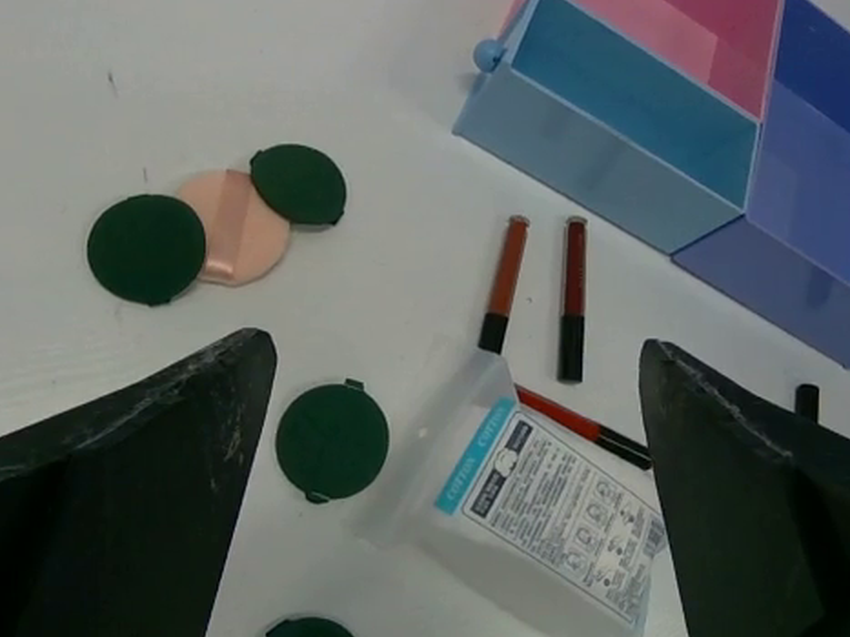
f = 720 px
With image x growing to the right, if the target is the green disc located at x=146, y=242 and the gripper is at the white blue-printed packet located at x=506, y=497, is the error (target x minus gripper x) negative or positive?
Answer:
Negative.
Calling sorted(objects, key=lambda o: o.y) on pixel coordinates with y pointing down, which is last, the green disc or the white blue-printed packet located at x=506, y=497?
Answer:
The white blue-printed packet.
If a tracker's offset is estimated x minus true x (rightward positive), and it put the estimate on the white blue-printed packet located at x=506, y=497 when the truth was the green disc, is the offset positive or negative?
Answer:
Positive.
